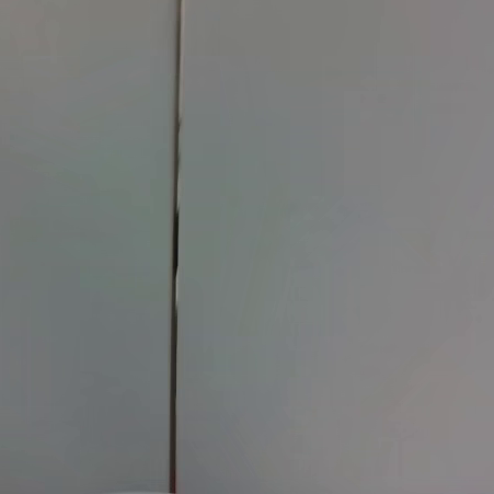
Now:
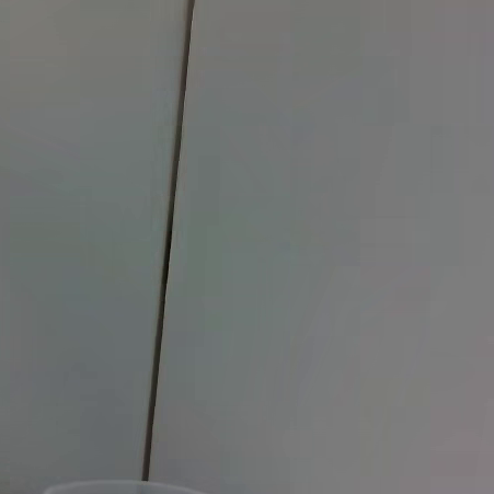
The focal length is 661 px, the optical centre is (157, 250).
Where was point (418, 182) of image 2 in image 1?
[423, 138]
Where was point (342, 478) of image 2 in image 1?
[368, 433]
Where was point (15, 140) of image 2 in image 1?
[20, 130]
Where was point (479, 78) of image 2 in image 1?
[474, 30]
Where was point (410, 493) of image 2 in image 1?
[436, 442]
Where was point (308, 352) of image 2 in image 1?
[326, 314]
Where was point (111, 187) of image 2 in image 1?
[119, 169]
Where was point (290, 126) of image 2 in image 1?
[292, 93]
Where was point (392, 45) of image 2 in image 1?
[387, 4]
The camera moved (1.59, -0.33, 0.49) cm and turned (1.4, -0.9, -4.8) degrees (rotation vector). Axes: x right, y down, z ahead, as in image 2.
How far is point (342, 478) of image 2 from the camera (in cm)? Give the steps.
Match in image 1: (368, 433)
Lens distortion: small
With the camera's turn undone = (368, 433) rotated by (-1.4, 0.9, 4.8) degrees = (364, 469)
Shift in x = 364 - 342 = 22 px
Pixels from centre = 364 - 157 = 207 px
Depth = (focal length · move right - pixels from centre · move ahead) / shift = (661 · 1.59 - 207 · 0.49) / 22 = (1050.99 - 101.43) / 22 = 949.56 / 22 = 43.2 cm
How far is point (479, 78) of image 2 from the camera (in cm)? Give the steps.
Match in image 1: (474, 30)
Lens distortion: small
With the camera's turn undone = (474, 30) rotated by (-1.4, 0.9, 4.8) degrees = (501, 74)
Shift in x = 501 - 479 = 22 px
Pixels from centre = 501 - 157 = 344 px
Depth = (focal length · move right - pixels from centre · move ahead) / shift = (661 · 1.59 - 344 · 0.49) / 22 = (1050.99 - 168.56) / 22 = 882.43 / 22 = 40.1 cm
